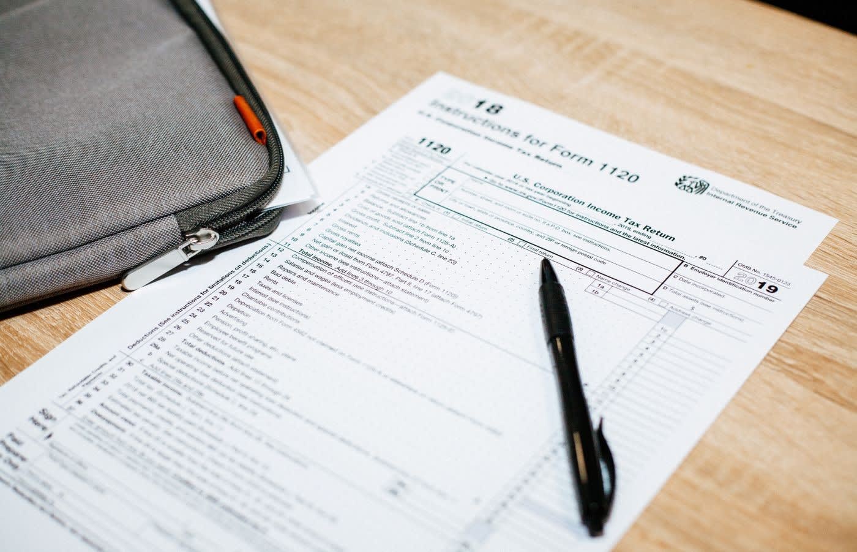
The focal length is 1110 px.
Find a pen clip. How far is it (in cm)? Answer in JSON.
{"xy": [608, 464], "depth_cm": 44.9}
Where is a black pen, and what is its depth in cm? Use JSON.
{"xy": [576, 410], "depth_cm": 45.6}
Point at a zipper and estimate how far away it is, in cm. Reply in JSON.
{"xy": [169, 259], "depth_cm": 52.4}
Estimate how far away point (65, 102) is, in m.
0.574
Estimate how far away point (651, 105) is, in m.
0.628
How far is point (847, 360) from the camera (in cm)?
48.8
